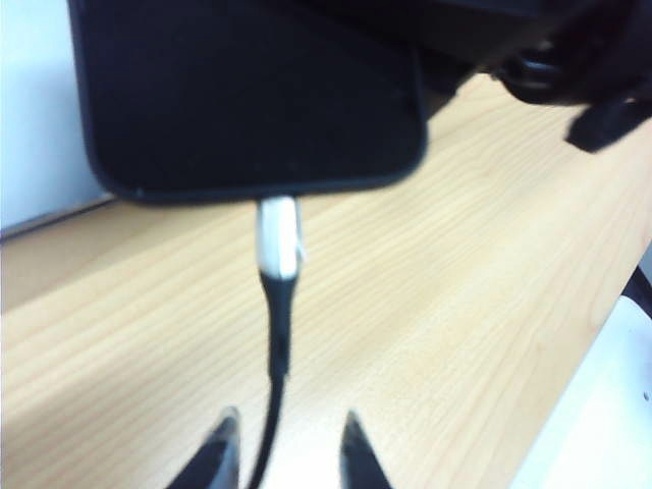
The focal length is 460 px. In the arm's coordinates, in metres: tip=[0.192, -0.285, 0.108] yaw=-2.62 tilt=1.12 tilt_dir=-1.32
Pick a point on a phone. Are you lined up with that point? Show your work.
Phone: at (250, 92)
Spot straight below the gripper: (187, 465)
Gap right in the picture ~ -0.024 m (measured parallel to the ground, though from here the point appears right of the landing spot)
Gap up in the picture ~ 0.070 m
Picture right, in the arm's axes = (cos(yaw), sin(yaw)) = (cos(-2.62), sin(-2.62)) = (-0.867, -0.498)
Picture up, in the arm's axes = (-sin(yaw), cos(yaw)) = (0.498, -0.867)
Move = gap right * picture right + gap up * picture up = -0.024 * (-0.867, -0.498) + 0.070 * (0.498, -0.867) = (0.056, -0.049) m
New position = tip + move = (0.192, -0.285) + (0.056, -0.049) = (0.248, -0.334) m
Distance to move = sqrt(0.056**2 + (-0.049)**2) = 0.074 m
Lined up (within 0.02 m)? 0.074 >= 0.02, so no
